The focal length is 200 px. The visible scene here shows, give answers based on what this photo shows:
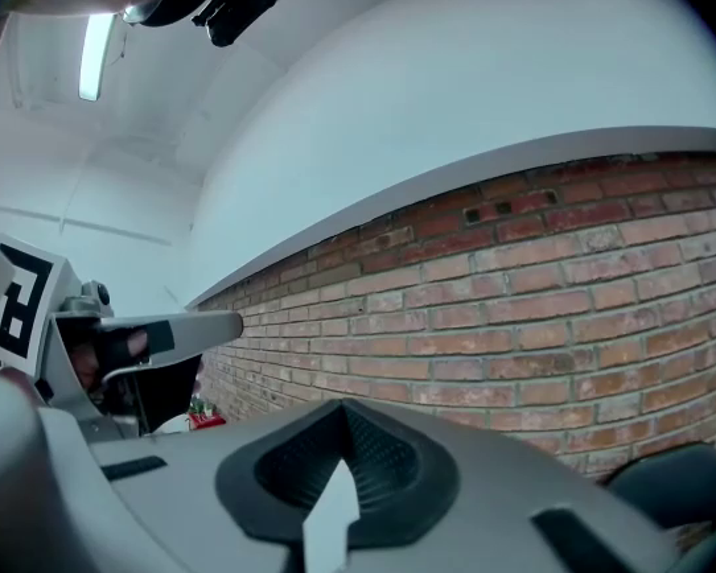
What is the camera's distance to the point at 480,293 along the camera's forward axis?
405mm

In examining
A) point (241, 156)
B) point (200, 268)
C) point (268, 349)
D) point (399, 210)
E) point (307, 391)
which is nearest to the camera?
point (399, 210)

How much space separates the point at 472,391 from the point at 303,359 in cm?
54.3

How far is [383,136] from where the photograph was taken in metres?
0.444

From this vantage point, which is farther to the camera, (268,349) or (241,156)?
(241,156)

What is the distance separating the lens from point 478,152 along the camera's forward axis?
0.312 metres

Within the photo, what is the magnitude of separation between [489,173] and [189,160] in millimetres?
2874

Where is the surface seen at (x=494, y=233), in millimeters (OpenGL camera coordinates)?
(308, 123, -403)

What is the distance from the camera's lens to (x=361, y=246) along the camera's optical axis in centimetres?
60.9

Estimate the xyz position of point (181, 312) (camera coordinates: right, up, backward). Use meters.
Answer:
(-1.810, -0.240, -1.604)

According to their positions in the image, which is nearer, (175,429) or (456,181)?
(456,181)

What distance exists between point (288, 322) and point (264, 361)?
10.08 inches

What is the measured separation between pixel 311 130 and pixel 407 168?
51.6cm

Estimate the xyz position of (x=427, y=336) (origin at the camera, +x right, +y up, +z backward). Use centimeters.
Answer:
(16.6, -11.6, -45.4)

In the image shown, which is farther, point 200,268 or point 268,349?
point 200,268

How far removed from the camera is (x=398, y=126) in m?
0.424

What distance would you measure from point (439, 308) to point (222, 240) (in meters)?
1.165

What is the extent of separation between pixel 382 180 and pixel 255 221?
592 millimetres

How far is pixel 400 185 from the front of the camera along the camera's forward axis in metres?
0.410

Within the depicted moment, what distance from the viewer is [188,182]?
72.18 inches

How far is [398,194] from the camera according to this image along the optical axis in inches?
17.41

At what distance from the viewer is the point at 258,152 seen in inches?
36.79

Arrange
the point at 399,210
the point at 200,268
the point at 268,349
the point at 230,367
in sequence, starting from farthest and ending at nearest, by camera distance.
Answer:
the point at 200,268 → the point at 230,367 → the point at 268,349 → the point at 399,210
